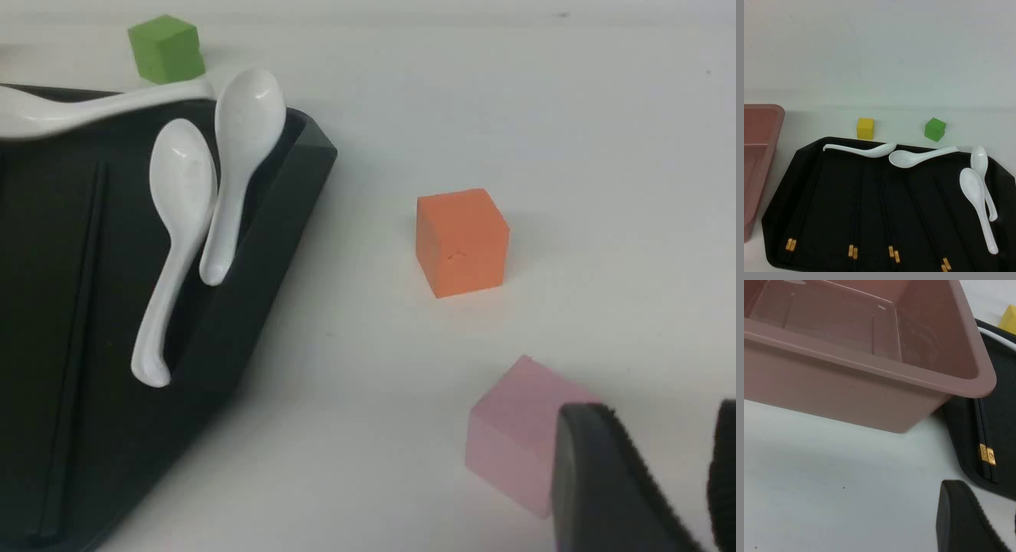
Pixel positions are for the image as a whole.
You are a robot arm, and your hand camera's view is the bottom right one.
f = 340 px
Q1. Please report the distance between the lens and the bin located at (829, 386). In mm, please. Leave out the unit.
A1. 250

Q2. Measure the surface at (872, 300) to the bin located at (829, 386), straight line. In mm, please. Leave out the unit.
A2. 262

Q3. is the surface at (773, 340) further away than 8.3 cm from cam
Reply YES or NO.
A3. YES

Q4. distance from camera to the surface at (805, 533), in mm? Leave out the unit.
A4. 216

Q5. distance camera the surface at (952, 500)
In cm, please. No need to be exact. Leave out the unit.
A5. 10

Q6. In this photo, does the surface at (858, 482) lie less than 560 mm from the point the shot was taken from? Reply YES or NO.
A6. YES

